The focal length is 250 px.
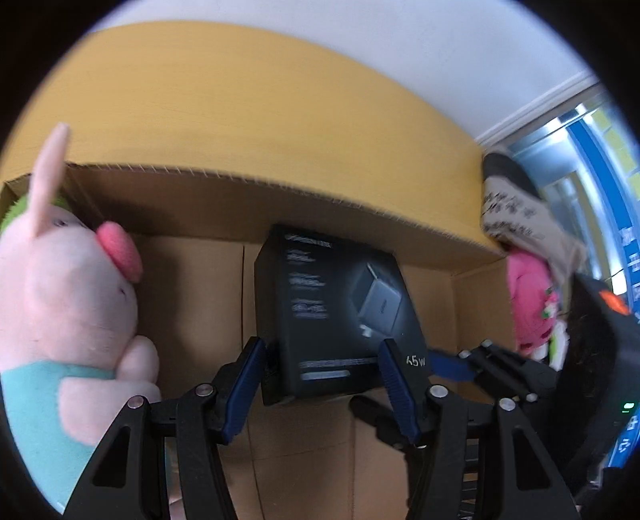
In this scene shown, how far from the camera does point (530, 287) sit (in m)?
0.30

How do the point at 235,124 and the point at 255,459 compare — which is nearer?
the point at 255,459

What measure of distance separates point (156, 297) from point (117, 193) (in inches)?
2.94

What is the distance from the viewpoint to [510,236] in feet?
1.17

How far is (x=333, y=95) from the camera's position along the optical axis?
0.30 meters

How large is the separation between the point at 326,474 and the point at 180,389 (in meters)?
0.14

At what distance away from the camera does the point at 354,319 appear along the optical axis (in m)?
0.13

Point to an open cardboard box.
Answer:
(280, 204)

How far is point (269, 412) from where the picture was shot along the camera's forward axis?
6.20 inches

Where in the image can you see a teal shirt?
(41, 427)

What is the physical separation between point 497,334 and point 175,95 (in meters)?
0.46

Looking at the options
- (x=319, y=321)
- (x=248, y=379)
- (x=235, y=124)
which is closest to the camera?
(x=248, y=379)

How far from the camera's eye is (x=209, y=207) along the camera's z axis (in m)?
0.13

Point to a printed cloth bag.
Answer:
[515, 212]

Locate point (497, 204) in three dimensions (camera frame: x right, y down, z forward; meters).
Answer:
(0.334, -0.137, 0.364)

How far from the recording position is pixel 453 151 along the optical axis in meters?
0.45

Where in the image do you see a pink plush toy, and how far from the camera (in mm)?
(527, 304), 307 mm

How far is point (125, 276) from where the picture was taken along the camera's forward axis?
0.10 m

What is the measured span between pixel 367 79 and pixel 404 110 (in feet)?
0.34

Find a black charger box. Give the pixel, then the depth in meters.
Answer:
(331, 316), 0.122 meters

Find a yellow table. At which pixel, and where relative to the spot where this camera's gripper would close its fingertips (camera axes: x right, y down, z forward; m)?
(240, 100), offset (-0.095, -0.242, 0.093)

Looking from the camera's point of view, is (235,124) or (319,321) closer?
(319,321)

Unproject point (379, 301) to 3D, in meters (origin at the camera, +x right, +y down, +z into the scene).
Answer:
(0.034, 0.015, 0.143)
